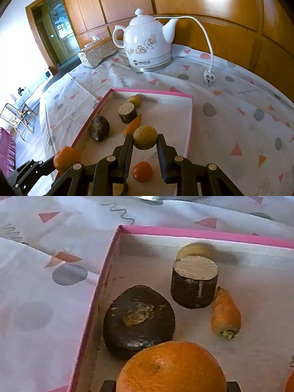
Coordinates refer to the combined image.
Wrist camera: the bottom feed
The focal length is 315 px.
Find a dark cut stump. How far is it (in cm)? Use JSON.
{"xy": [194, 279], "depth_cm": 21.9}
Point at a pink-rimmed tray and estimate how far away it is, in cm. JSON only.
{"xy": [90, 328], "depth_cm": 18.2}
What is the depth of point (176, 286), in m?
0.230
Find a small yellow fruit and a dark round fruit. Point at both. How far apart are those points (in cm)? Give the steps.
Small yellow fruit: pixel (196, 251), depth ≈ 25.5 cm
Dark round fruit: pixel (138, 321), depth ≈ 18.7 cm
Offset in the image plane ≈ 6.7 cm
Depth offset = 25.5 − 18.7 = 6.8 cm
Straight-line distance = √(offset in the image plane² + depth offset²) = √(6.7² + 6.8²) = 9.5 cm
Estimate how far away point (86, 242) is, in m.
0.292
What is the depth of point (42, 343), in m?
0.202
